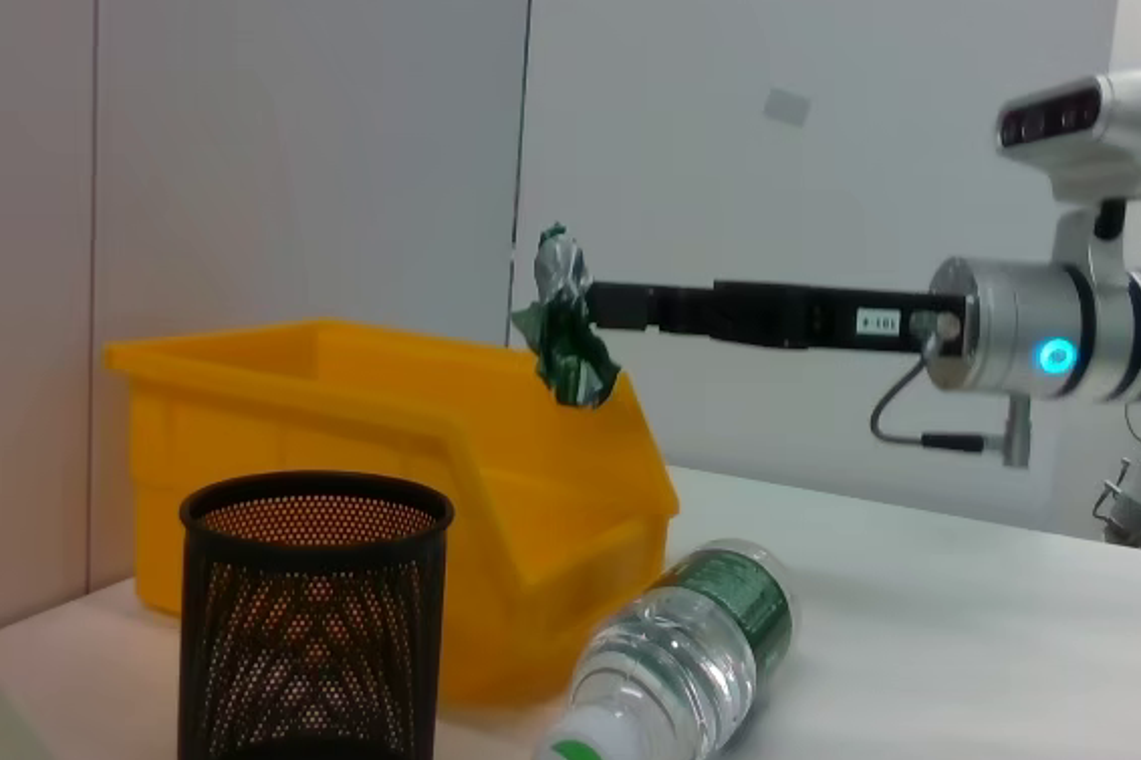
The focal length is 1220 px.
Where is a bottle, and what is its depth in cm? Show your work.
Position in the image: (674, 680)
Endpoints: (607, 624), (718, 752)
Apparent span = sqrt((718 - 607)^2 + (752 - 624)^2) = 169 px
Actual span ≈ 5.8 cm
Distance = focal length * actual span / apparent span = 1220 * 5.8 / 169 = 41.9 cm
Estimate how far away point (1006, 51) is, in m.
0.79
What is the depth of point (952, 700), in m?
0.53
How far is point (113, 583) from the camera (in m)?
0.59
